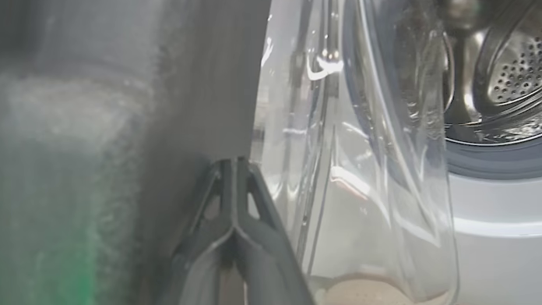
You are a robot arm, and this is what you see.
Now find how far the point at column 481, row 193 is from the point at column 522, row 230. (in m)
0.075 m
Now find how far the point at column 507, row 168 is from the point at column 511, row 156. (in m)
0.016 m
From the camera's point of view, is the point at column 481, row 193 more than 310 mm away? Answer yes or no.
Yes
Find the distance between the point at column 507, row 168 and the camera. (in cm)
53.2 cm
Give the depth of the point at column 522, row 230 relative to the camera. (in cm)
54.9 cm
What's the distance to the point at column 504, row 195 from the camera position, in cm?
54.6 cm
